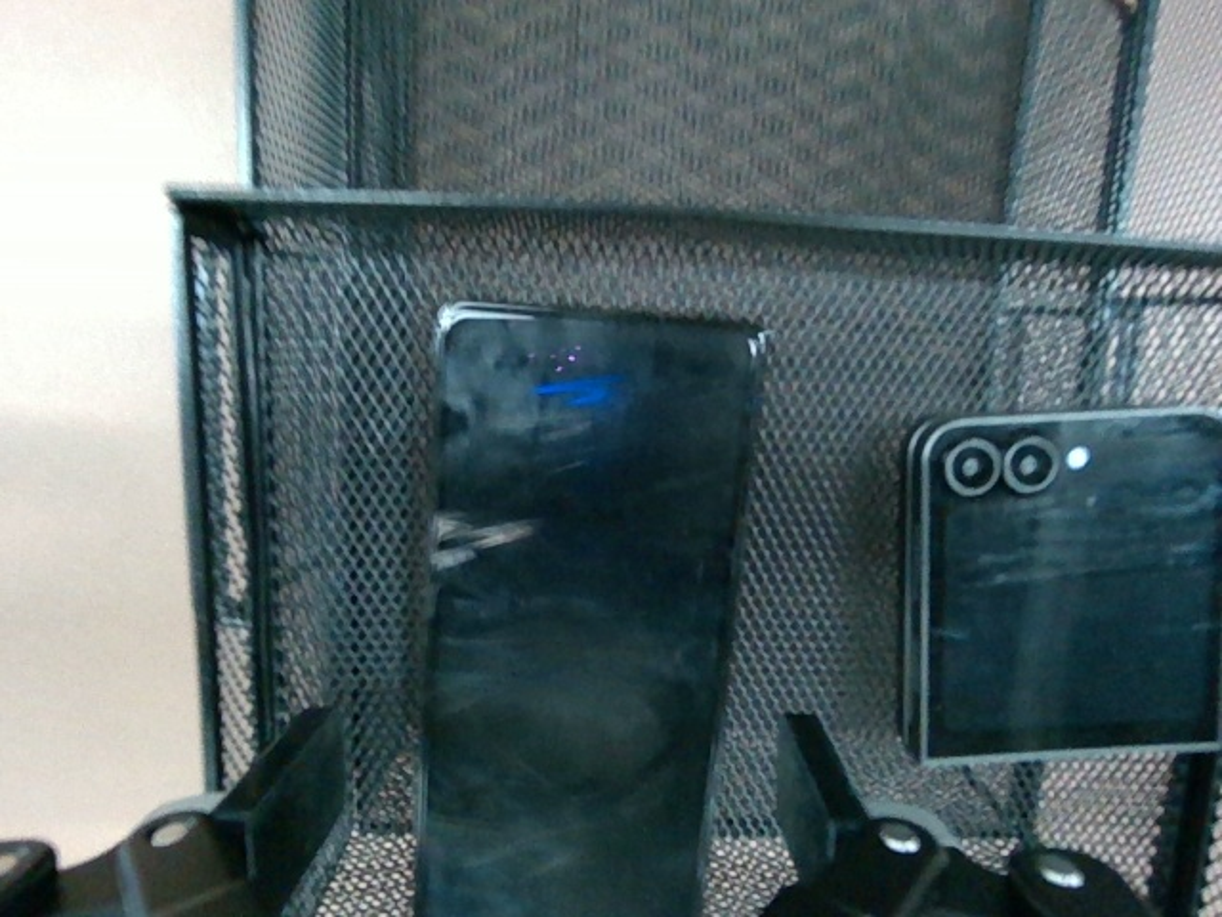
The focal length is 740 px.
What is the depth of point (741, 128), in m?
0.284
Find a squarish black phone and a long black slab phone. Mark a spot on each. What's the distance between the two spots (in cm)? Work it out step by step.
Squarish black phone: pixel (1070, 595), depth: about 16.8 cm
Long black slab phone: pixel (573, 612), depth: about 16.9 cm
Offset in the image plane: about 11.4 cm
Depth offset = 16.9 - 16.8 = 0.1 cm
Distance = sqrt(offset in the image plane^2 + depth offset^2) = sqrt(11.4^2 + 0.1^2) = 11.4 cm
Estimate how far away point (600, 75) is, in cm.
27.8
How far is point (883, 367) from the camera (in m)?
0.184
